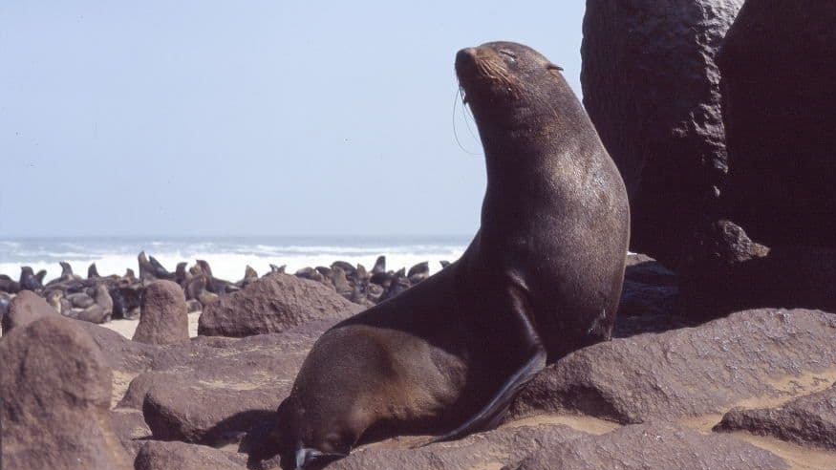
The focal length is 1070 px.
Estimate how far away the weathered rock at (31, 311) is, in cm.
660.5
